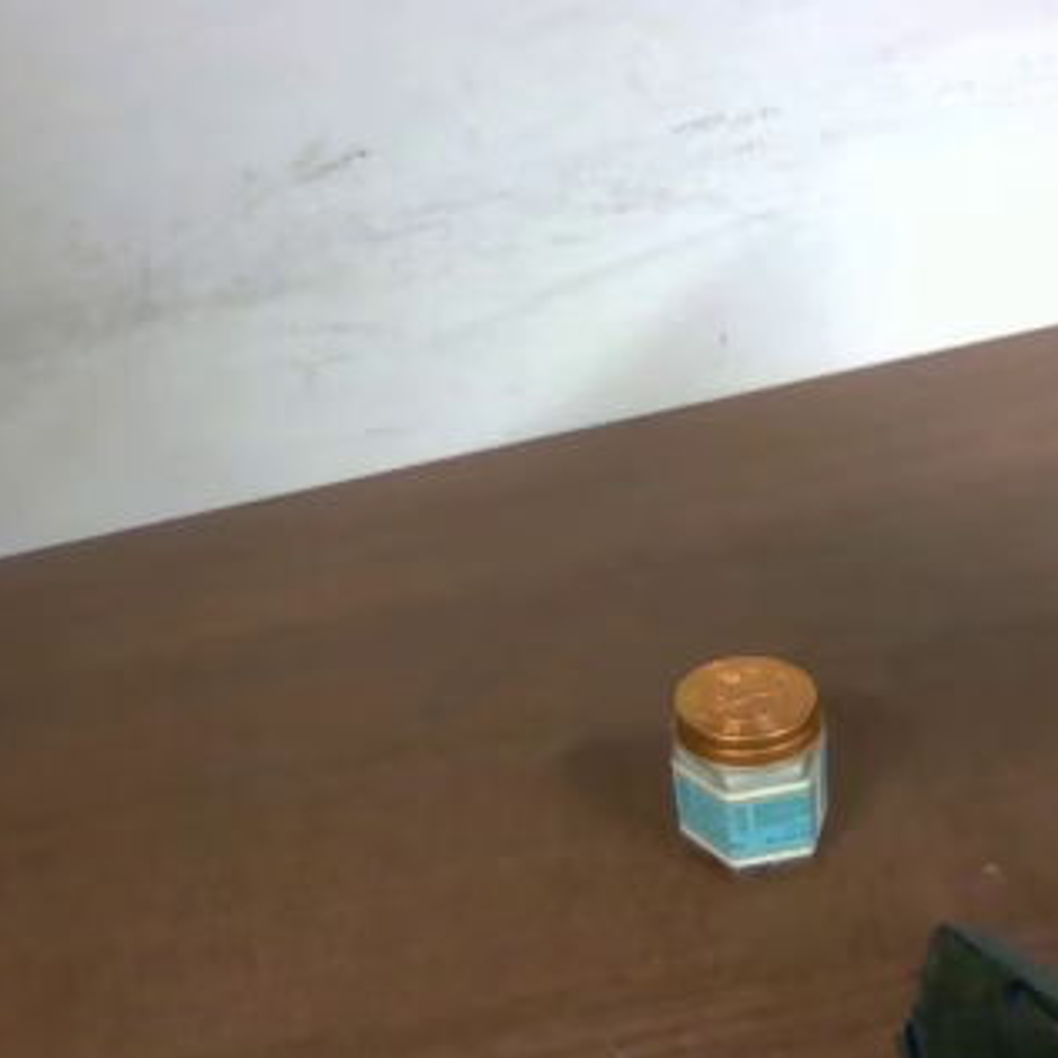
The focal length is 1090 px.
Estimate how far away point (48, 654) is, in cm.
53.6
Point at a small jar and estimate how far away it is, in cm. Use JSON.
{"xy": [751, 801], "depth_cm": 30.2}
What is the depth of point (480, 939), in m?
0.322
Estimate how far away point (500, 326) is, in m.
0.592
